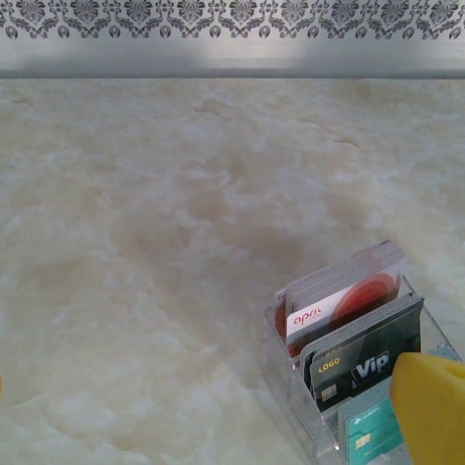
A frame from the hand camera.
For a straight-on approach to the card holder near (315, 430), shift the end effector 7.4 centimeters to the right and 14.4 centimeters down.
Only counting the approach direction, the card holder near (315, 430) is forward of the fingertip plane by 9.2 centimeters.
